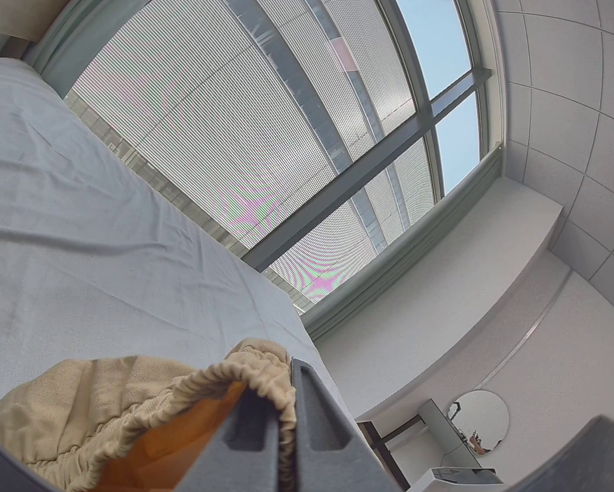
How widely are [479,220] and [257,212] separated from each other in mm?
2138

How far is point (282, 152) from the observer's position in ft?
4.00

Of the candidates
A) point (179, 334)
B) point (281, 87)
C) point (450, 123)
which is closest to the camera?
point (179, 334)

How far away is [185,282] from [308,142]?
103.4 cm

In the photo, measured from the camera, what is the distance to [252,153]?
1.15 meters

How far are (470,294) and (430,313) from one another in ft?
1.24

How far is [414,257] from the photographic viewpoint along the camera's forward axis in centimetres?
201.6

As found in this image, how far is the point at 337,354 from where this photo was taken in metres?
1.94

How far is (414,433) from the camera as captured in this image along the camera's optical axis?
5.588 ft

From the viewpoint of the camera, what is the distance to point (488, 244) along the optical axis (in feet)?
6.06

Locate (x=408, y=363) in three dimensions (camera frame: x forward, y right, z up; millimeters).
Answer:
(1650, 834, -934)

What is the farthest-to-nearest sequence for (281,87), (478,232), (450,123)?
(478,232)
(450,123)
(281,87)

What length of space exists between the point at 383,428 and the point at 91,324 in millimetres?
2688

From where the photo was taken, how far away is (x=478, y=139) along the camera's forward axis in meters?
1.92

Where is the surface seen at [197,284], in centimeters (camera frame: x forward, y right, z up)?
(67.7, -35.2, -12.5)

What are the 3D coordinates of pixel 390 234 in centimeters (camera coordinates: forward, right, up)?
(191.7, 71.6, 9.7)

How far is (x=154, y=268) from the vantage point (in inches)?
20.81

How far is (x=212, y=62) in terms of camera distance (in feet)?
2.63

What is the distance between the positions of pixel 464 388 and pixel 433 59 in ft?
9.48

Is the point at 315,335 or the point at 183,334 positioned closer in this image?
the point at 183,334

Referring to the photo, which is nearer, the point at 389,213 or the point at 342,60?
the point at 342,60

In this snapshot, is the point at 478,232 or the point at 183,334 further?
the point at 478,232

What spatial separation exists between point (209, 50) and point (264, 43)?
0.27 meters
